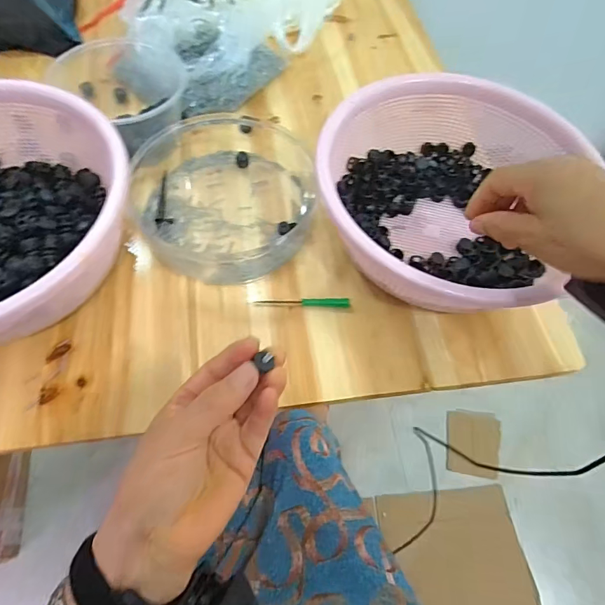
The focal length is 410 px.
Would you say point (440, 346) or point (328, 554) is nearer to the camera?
point (440, 346)

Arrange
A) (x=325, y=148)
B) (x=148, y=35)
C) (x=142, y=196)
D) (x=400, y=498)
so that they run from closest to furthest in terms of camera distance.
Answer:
(x=325, y=148) → (x=142, y=196) → (x=148, y=35) → (x=400, y=498)

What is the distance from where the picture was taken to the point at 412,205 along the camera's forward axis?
0.48m

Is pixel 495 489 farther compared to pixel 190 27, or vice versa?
pixel 495 489

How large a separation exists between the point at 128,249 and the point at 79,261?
0.11 m

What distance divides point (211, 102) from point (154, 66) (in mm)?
82

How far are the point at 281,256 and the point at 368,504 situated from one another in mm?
875

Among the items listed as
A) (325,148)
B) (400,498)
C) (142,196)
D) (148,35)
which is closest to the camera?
(325,148)

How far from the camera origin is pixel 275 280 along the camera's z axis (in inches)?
17.15

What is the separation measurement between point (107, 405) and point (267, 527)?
0.30 meters

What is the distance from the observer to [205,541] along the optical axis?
0.24 m

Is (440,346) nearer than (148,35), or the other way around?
(440,346)

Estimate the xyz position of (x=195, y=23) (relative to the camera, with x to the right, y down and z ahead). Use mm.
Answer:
(-151, -392, 576)

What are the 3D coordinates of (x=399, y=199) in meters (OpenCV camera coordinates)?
(0.114, -0.121, 0.479)

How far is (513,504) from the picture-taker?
1.15 meters

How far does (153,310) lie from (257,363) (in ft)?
0.68

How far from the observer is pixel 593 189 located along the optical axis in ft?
0.79

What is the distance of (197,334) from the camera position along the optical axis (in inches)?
15.90

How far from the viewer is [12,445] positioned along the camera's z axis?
1.161 ft

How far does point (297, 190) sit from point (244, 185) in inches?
2.55

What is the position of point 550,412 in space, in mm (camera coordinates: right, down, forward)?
(716, 318, 1179)

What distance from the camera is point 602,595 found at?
1.05m

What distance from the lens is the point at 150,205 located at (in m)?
0.47
